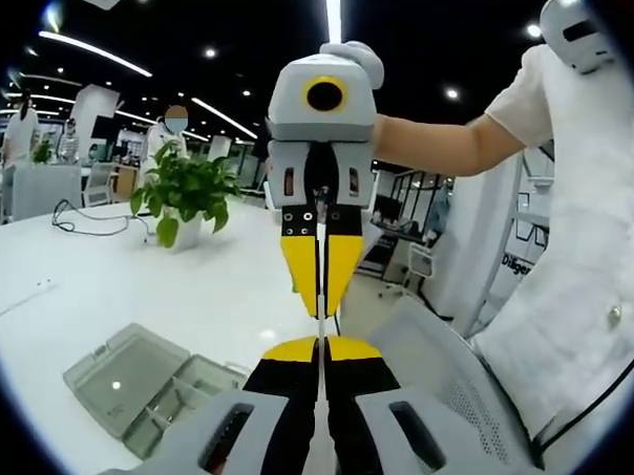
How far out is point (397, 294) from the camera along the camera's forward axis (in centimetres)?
261.8

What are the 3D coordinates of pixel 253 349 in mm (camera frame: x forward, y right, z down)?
(315, -103, 181)

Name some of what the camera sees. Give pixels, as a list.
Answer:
- pale partition panel [518,263]

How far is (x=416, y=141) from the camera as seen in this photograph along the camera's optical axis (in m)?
0.255

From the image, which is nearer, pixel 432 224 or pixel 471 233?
pixel 471 233

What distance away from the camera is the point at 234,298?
0.447m

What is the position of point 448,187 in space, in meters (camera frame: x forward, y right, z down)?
(2.597, 1.804, -0.696)

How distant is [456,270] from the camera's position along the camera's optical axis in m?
2.027

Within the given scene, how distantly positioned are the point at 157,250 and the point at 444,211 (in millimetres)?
2950

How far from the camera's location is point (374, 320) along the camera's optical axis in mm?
1880

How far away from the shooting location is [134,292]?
325 mm

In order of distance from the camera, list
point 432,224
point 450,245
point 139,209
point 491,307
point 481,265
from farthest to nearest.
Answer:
point 432,224, point 450,245, point 481,265, point 491,307, point 139,209

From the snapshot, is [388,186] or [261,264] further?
[388,186]

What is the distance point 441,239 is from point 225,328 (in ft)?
8.948

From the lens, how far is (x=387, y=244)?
9.618 feet

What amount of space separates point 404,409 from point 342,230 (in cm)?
10.1

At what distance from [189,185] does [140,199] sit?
6.33 inches

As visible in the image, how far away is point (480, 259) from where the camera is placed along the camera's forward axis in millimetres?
1680
